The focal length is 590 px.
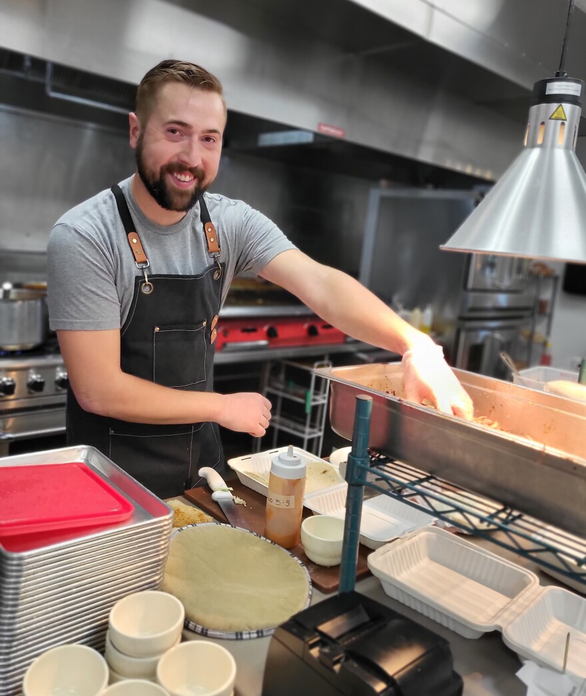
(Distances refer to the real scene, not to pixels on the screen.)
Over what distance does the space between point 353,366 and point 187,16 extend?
231 cm

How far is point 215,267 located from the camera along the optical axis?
175 cm

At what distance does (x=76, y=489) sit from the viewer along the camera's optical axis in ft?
3.28

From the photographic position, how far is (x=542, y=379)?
7.98 feet

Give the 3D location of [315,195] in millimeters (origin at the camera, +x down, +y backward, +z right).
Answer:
(-1131, -4398, 165)

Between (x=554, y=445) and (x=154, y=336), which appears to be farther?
(x=154, y=336)

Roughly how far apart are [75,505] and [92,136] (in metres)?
2.85

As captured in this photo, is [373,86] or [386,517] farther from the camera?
[373,86]

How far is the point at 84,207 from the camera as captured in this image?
1550 mm

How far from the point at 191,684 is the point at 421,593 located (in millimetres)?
457

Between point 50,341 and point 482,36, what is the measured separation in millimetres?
2584

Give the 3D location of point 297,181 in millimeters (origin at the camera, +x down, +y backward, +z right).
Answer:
(-1196, -4262, 31)

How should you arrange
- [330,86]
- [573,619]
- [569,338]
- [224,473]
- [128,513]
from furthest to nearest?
1. [569,338]
2. [330,86]
3. [224,473]
4. [573,619]
5. [128,513]

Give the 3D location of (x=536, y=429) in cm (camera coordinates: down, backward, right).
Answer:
(17, -128, 52)

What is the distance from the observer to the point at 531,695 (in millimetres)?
872

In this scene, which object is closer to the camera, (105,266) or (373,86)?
(105,266)

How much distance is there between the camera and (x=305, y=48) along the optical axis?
3.26 m

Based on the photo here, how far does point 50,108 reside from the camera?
3.05 metres

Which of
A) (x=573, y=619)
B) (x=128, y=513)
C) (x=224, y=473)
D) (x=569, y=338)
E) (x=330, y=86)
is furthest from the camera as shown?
(x=569, y=338)

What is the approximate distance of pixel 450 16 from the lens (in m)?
2.85

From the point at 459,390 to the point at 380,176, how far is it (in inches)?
144

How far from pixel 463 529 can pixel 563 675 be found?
307mm

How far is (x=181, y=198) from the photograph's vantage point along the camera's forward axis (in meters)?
1.58
